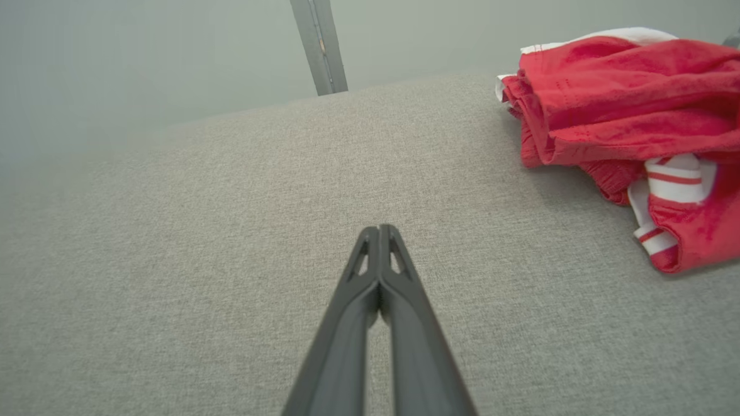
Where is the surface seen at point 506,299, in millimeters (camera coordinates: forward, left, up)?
(163, -72, -49)

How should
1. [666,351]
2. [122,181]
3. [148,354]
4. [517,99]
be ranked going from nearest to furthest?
[666,351]
[148,354]
[517,99]
[122,181]

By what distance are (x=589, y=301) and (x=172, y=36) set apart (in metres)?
0.81

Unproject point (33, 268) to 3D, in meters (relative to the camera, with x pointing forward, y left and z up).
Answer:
(0.242, 0.279, -0.050)

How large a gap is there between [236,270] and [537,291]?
0.18m

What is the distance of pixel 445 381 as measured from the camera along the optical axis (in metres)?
0.06

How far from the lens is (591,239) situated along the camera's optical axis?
178 millimetres

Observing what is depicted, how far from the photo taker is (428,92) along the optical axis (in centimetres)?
36.3

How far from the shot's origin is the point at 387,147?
27.5 cm

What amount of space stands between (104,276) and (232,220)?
99 millimetres

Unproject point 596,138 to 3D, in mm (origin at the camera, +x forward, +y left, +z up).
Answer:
(162, -120, 37)

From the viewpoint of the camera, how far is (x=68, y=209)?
0.983 feet

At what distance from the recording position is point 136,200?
285mm

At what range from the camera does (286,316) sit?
175 mm

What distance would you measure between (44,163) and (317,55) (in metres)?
0.52

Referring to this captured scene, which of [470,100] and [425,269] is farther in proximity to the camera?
[470,100]

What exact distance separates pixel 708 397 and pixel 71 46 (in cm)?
101.8

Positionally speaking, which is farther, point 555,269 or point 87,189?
point 87,189

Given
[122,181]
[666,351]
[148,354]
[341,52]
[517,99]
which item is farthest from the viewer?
[341,52]

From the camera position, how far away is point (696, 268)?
0.516ft

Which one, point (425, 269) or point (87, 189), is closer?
point (425, 269)

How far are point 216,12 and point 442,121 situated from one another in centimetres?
57.9

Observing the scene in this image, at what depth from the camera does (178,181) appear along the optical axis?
0.968 feet
